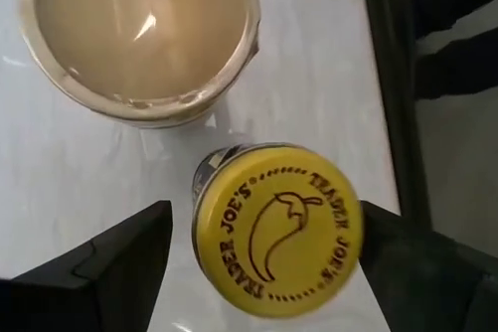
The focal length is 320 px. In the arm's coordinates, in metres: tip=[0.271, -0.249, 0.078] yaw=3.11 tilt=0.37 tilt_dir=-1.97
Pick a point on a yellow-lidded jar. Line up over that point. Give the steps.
Yellow-lidded jar: pixel (276, 228)
Where the gripper would land: (265, 217)
Gap right in the image ≈ -0.003 m
Gap up in the image ≈ 0.002 m
Image right, in the arm's axes = (cos(yaw), sin(yaw)) = (cos(3.11), sin(3.11)) = (-1.000, 0.032)
Image up, in the arm's axes = (-sin(yaw), cos(yaw)) = (-0.032, -1.000)
Move = gap right × image right + gap up × image up = -0.003 × (-1.000, 0.032) + 0.002 × (-0.032, -1.000) = (0.003, -0.002) m
Goal = tip + move = (0.271, -0.249) + (0.003, -0.002) = (0.274, -0.251) m
Length of the move = √(0.003² + (-0.002)²) = 0.004 m
Already lined up (within 0.02 m)? 0.004 < 0.02, so yes
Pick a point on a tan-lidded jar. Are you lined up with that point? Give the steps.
Tan-lidded jar: pixel (142, 49)
Where the gripper would land: (265, 217)
Gap right in the image ≈ -0.038 m
Gap up in the image ≈ 0.048 m
Image right, in the arm's axes = (cos(yaw), sin(yaw)) = (cos(3.11), sin(3.11)) = (-1.000, 0.032)
Image up, in the arm's axes = (-sin(yaw), cos(yaw)) = (-0.032, -1.000)
Move = gap right × image right + gap up × image up = -0.038 × (-1.000, 0.032) + 0.048 × (-0.032, -1.000) = (0.036, -0.049) m
Goal = tip + move = (0.271, -0.249) + (0.036, -0.049) = (0.307, -0.298) m
Length of the move = √(0.036² + (-0.049)²) = 0.061 m
Lined up (within 0.02 m)? 0.061 ≥ 0.02, so no
